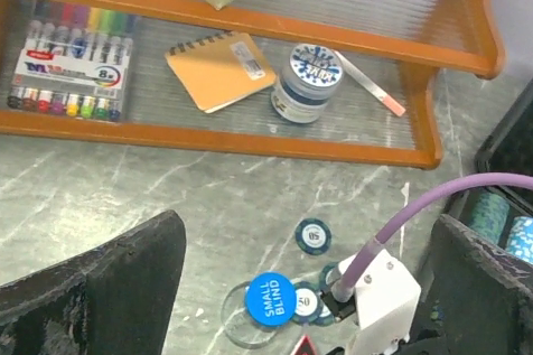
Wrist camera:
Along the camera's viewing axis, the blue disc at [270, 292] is 18.0 inches out.
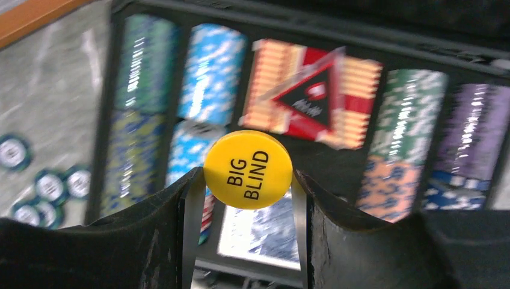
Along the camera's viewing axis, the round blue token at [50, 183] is 10.6 inches out.
